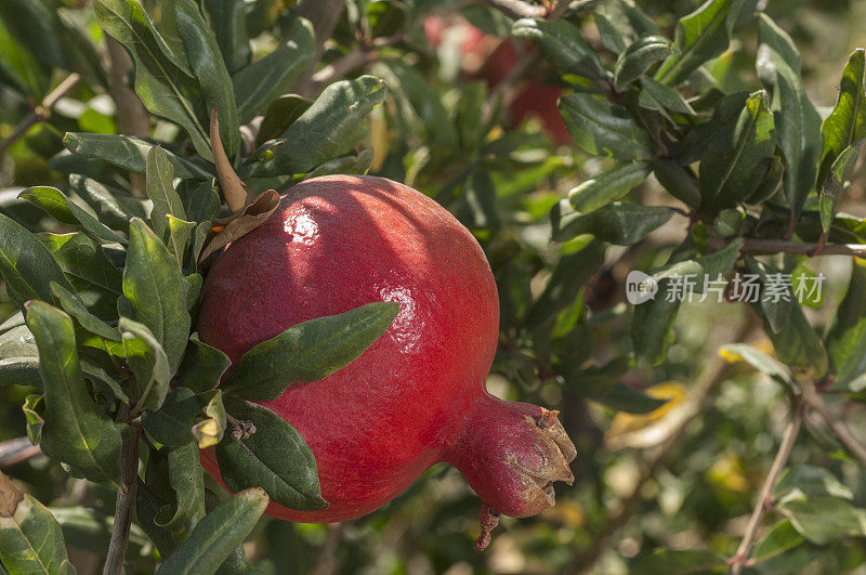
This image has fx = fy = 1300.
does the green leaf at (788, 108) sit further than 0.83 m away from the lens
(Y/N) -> N
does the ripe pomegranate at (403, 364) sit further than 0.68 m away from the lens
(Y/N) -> N
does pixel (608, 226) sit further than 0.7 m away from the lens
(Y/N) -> N
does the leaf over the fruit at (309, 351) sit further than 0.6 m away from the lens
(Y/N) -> N
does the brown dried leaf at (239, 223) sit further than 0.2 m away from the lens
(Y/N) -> Y
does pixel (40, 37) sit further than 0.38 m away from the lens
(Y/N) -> Y
